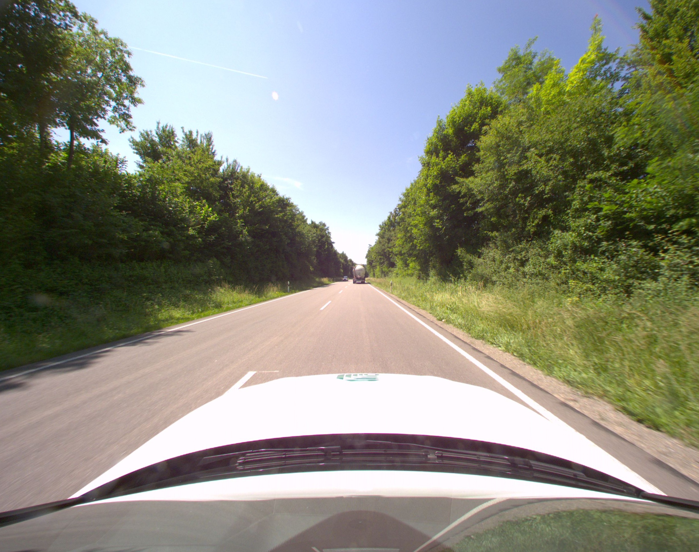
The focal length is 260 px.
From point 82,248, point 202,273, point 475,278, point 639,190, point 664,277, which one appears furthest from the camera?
point 202,273

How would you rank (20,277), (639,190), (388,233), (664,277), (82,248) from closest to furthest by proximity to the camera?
(664,277)
(639,190)
(20,277)
(82,248)
(388,233)

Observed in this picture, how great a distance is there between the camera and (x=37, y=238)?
9.59 meters

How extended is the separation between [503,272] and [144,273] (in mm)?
17994

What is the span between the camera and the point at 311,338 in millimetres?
6450

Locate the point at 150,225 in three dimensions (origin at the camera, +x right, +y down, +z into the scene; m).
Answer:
(-12.23, -2.89, 15.67)

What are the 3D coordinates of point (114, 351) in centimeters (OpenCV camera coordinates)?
(-505, 160, 550)

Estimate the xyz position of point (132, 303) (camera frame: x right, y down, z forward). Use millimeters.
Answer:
(-9404, 1205, 11061)

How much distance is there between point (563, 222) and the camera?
33.3ft

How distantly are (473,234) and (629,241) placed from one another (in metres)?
9.78

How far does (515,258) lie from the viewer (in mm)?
12694

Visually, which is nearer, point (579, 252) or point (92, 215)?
point (579, 252)

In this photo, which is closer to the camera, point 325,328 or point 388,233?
point 325,328

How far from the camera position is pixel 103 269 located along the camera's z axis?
37.3ft

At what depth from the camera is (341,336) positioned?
6604 mm

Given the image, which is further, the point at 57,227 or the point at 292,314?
the point at 57,227

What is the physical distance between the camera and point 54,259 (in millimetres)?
10873

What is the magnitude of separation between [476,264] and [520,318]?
10.4 meters

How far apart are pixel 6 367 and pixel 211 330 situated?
11.9 ft

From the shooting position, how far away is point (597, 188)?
878 centimetres

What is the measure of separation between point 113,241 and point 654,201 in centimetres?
1921

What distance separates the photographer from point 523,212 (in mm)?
12710

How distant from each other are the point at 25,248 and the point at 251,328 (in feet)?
30.4
